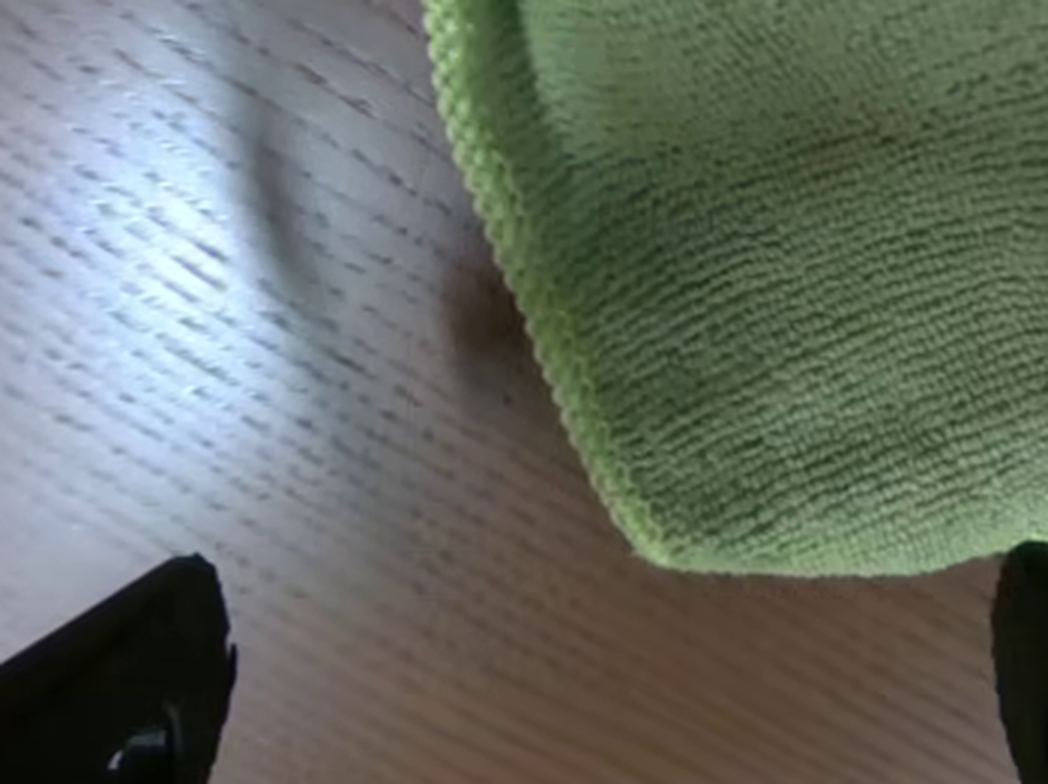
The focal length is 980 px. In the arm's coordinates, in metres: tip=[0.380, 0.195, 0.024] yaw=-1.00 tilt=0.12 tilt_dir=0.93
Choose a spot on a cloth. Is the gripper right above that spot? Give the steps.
Cloth: at (995, 55)
Where the gripper would land: (598, 495)
Error right in the picture ≈ 0.042 m
Error up in the picture ≈ 0.053 m
Picture right, in the arm's axes = (cos(yaw), sin(yaw)) = (cos(-1.00), sin(-1.00)) = (0.540, -0.841)
Picture up, in the arm's axes = (-sin(yaw), cos(yaw)) = (0.841, 0.540)
Move = error right · picture right + error up · picture up = 0.042 · (0.540, -0.841) + 0.053 · (0.841, 0.540) = (0.067, -0.007) m
Target = tip + move = (0.380, 0.195) + (0.067, -0.007) = (0.447, 0.188) m
Distance to move = √(0.067² + (-0.007)²) = 0.067 m
Lined up (within 0.02 m)? 0.067 ≥ 0.02, so no
